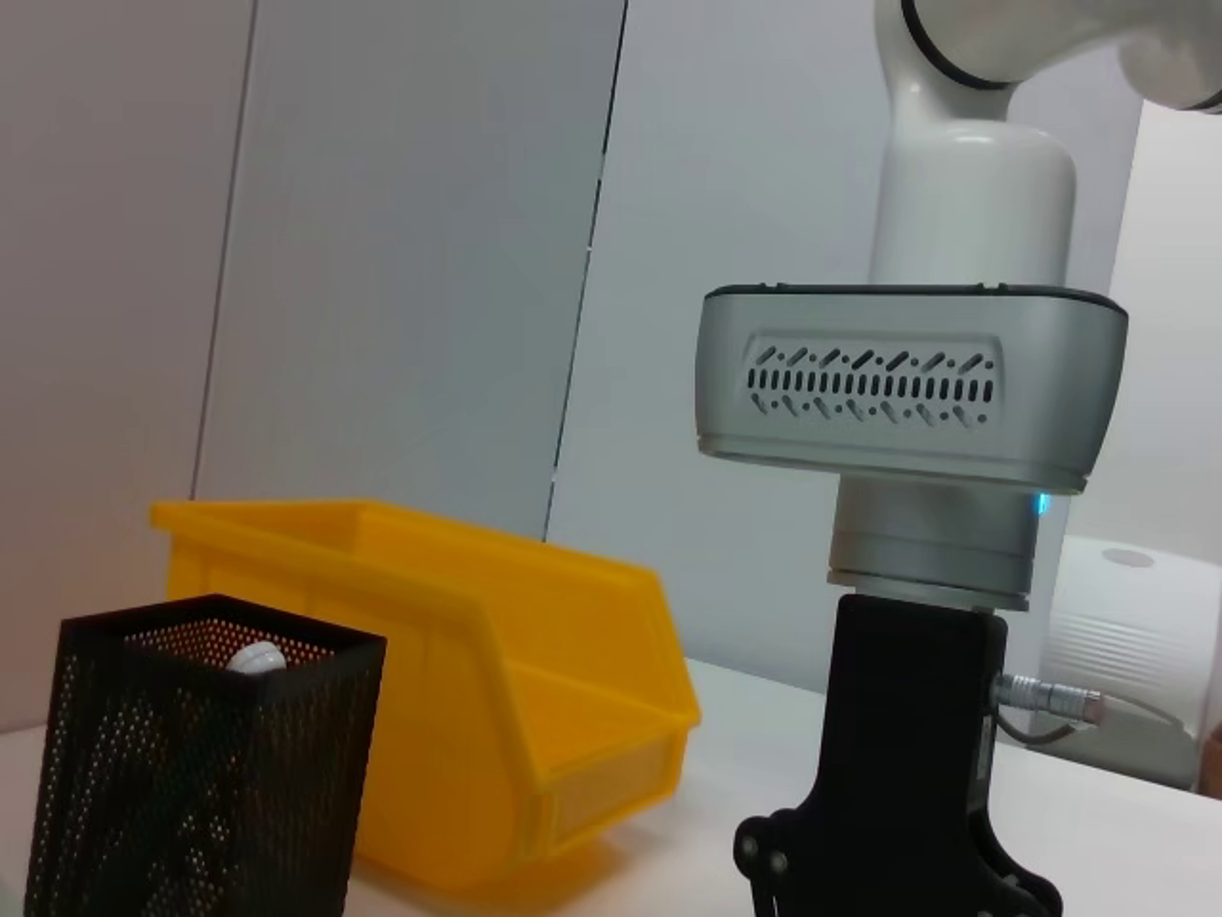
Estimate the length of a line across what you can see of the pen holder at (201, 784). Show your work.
Actual span ≈ 9.6 cm
Edges: (45, 746), (361, 787)
Span in pixels = sqrt((361 - 45)^2 + (787 - 746)^2) = 319 px
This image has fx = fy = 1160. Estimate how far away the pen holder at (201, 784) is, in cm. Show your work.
Depth = focal length * actual span / span in pixels = 1160 * 9.6 / 319 = 34.9 cm
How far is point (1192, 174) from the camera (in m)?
2.730
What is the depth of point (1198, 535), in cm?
275.5
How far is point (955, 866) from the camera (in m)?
0.320
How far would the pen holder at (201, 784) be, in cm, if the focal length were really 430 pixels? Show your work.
Depth = focal length * actual span / span in pixels = 430 * 9.6 / 319 = 12.9 cm
